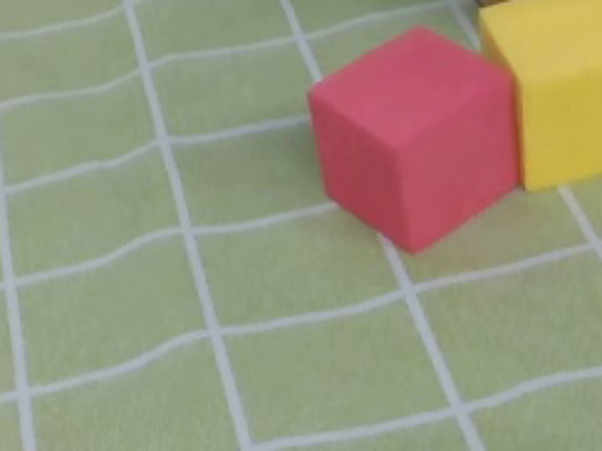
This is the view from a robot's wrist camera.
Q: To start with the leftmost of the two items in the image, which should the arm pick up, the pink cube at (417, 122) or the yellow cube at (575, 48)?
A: The pink cube.
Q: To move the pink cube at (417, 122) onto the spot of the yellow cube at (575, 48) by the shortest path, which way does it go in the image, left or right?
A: Right.
